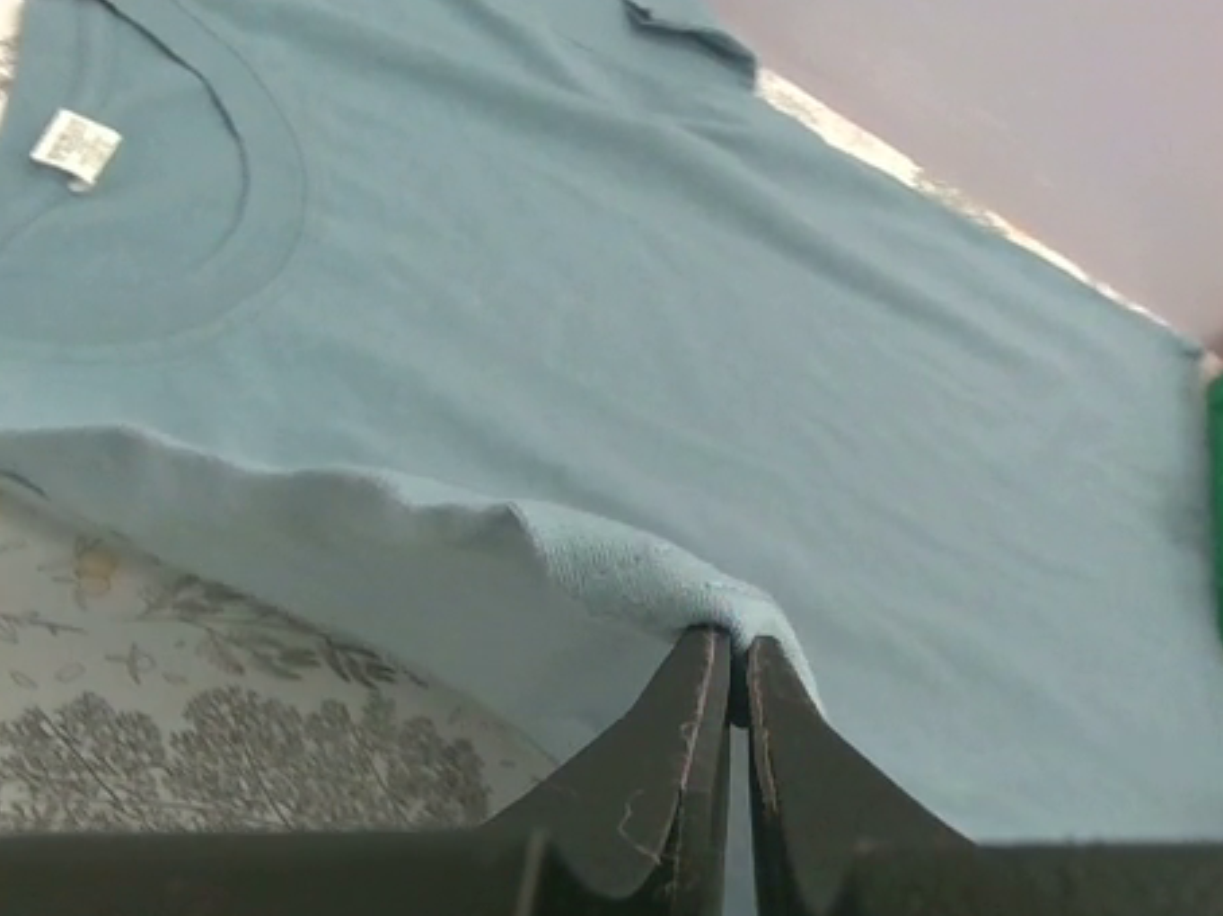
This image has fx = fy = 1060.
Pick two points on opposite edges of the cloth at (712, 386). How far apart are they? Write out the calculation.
Actual span ≈ 65.7 cm
Endpoints: (19, 53), (1214, 628)
Span in pixels = √((1214 − 19)² + (628 − 53)²) = 1326 px
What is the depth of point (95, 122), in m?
0.400
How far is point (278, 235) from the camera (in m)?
0.421
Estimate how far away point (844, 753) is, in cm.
9.8
